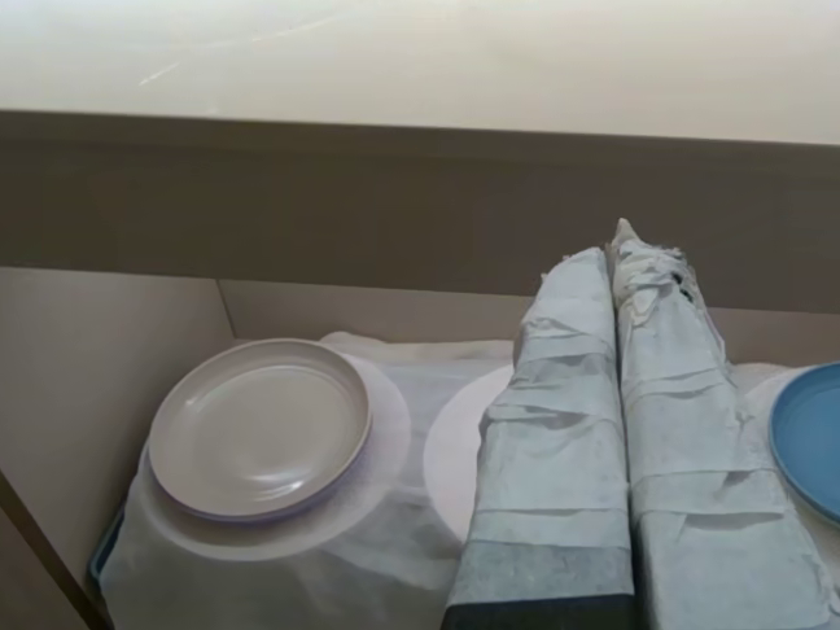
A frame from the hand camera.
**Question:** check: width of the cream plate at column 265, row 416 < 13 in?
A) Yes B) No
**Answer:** A

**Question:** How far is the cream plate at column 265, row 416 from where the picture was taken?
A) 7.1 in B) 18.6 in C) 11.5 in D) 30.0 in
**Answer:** D

